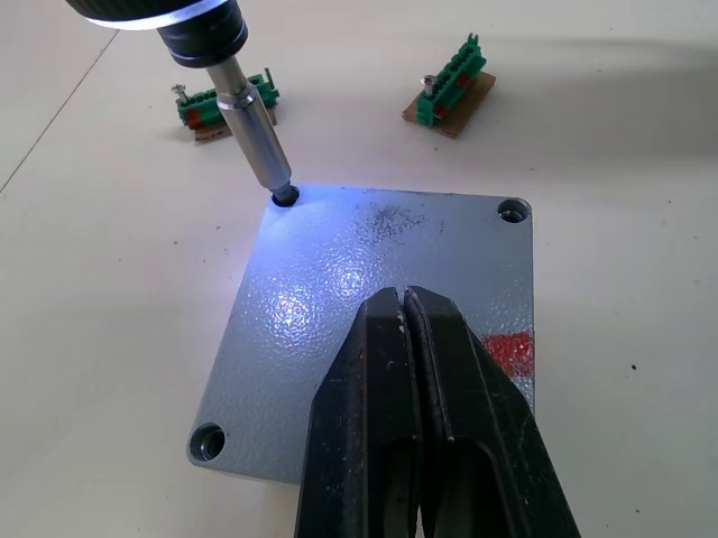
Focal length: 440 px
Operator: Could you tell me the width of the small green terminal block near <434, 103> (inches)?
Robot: 0.6 inches
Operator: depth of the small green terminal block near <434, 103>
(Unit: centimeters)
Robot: 19.7 centimeters
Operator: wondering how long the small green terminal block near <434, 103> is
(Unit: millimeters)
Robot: 47 millimeters
